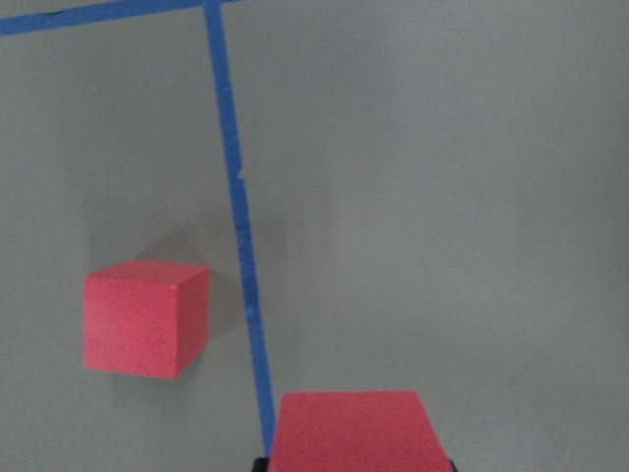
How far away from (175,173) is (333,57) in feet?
0.383

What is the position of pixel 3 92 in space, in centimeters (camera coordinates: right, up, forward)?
(-19.3, 8.8, 27.9)

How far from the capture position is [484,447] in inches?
11.06

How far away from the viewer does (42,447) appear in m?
0.306

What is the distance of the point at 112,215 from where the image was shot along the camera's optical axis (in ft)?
0.928

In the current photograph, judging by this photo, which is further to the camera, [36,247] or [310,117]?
[36,247]

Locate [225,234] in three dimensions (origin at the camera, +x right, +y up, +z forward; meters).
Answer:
(-0.055, 0.000, 0.278)

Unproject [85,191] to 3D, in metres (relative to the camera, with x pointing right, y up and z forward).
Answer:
(-0.143, 0.027, 0.282)

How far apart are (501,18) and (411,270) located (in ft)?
0.499

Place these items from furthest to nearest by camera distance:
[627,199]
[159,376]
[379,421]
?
[627,199]
[159,376]
[379,421]

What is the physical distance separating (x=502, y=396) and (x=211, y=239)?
20.2 cm

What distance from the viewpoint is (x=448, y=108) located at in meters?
0.261

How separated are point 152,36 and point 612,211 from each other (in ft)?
0.943

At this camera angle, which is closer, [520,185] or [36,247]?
[520,185]

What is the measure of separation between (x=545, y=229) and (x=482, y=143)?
0.207 ft

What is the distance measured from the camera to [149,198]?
280mm

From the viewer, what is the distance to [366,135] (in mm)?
266

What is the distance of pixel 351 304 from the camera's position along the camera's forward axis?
0.277 m

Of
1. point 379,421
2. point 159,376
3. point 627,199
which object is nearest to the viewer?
point 379,421

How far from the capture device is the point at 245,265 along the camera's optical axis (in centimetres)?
27.9

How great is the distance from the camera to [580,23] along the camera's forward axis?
25.1 centimetres

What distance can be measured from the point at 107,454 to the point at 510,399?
263mm

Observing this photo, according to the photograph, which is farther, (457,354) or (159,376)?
(457,354)
